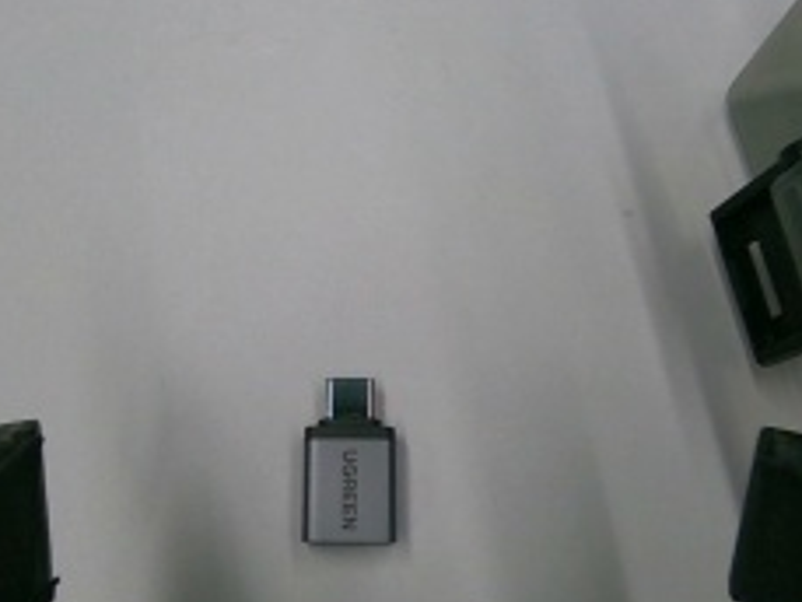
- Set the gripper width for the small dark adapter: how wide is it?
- 0.014 m
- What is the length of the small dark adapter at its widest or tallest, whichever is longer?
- 0.026 m
